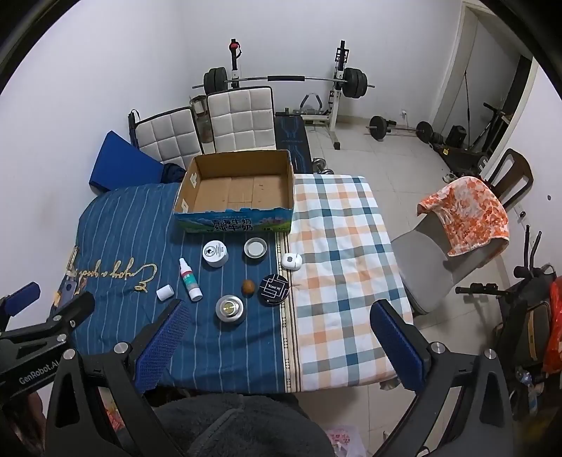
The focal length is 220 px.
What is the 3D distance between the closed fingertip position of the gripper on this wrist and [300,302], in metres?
0.42

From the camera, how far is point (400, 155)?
2014 mm

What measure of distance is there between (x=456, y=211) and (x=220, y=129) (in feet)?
4.56

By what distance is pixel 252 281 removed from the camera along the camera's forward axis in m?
0.54

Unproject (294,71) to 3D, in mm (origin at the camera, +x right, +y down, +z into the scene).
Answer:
(141, -1673, 1718)

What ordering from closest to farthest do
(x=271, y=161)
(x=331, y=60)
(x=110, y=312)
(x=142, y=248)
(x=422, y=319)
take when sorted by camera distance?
(x=110, y=312) < (x=142, y=248) < (x=271, y=161) < (x=422, y=319) < (x=331, y=60)

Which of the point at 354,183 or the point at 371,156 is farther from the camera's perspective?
the point at 371,156

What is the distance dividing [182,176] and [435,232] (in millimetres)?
1420

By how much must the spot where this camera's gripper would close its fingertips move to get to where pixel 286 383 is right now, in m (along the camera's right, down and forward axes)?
(0.012, 0.302, 0.293)

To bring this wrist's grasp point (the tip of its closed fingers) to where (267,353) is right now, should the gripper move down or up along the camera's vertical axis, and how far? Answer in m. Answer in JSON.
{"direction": "down", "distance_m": 0.237}

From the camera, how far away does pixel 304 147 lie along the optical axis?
174.0 cm

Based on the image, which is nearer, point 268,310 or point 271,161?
point 268,310

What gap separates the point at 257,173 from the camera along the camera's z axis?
74.6 centimetres

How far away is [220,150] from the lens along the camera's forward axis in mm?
1303

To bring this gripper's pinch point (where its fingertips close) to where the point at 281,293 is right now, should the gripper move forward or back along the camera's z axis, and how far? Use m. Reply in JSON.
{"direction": "forward", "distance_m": 0.389}

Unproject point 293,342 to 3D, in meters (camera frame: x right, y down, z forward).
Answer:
(0.031, 0.251, 0.474)

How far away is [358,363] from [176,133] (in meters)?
1.32

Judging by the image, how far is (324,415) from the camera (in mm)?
862

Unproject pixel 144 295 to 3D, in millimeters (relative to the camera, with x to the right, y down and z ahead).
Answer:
(-397, 169, 522)

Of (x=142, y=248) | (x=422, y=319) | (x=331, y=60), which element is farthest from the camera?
(x=331, y=60)

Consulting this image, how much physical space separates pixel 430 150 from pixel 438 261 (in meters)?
2.11

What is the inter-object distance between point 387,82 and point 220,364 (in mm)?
2781

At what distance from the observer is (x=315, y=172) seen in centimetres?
174.3

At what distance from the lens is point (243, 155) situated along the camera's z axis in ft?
2.23

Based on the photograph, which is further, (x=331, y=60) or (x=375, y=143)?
(x=375, y=143)

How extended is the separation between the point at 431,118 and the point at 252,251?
3.06 m

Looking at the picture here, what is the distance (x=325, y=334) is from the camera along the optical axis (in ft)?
1.59
